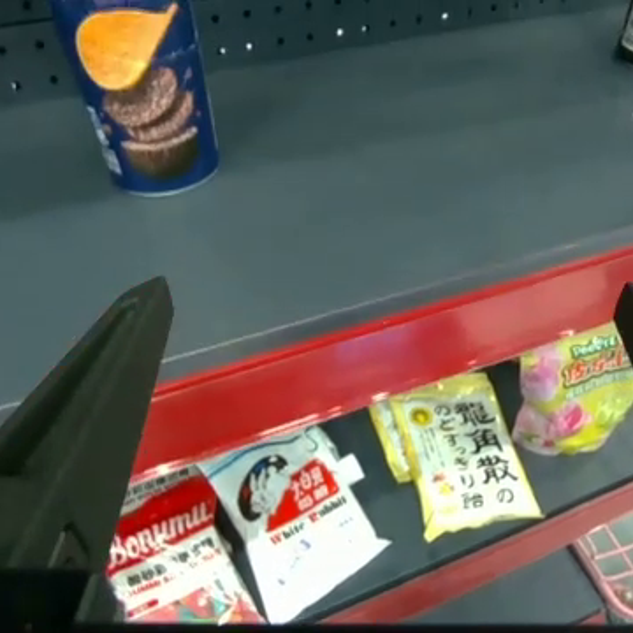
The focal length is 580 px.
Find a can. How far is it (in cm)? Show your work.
Pixel: (130, 41)
Endpoints: (85, 102), (203, 80)
Size in the image = √((203 - 85)² + (102 - 80)²) = 120 px
Actual size ≈ 6.2 cm
Distance from the camera = focal length · actual size / size in the image = 580 · 6.2 / 120 = 30.0 cm
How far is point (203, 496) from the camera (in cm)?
59.2
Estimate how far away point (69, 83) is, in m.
0.42
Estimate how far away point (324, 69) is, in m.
0.46
